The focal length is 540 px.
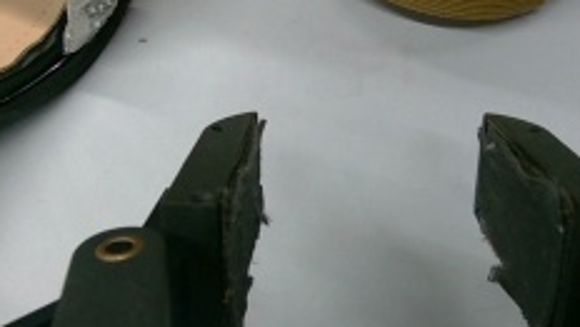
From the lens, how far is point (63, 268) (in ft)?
0.45

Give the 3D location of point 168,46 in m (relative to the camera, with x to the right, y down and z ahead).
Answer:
(-0.037, -0.036, 0.165)

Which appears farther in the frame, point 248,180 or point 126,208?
point 126,208

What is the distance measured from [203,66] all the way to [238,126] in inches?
2.98

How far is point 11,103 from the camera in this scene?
5.82 inches

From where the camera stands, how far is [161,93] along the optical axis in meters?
0.16

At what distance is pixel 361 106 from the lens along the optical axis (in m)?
0.15

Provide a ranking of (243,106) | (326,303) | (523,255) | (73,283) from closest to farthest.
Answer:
(73,283), (523,255), (326,303), (243,106)

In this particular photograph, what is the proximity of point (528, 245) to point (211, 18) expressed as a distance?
12.1 centimetres

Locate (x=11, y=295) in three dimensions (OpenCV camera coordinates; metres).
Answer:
(-0.066, 0.031, 0.136)

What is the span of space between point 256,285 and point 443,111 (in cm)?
6.6

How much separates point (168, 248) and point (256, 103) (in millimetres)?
87

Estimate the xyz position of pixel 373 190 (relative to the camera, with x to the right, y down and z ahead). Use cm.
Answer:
(2.1, 0.7, 13.5)

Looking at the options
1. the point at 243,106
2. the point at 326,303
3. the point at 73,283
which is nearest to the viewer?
the point at 73,283

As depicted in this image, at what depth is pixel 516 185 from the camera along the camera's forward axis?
0.08 metres

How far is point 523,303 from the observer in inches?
3.23

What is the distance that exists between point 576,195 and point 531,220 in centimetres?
1.0

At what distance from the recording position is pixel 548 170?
0.08 metres

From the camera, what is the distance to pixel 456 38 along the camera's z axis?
0.498ft

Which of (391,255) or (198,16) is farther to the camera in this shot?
(198,16)

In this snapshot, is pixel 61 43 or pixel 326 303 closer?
pixel 326 303

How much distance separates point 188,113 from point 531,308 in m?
0.10

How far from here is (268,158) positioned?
0.14 metres
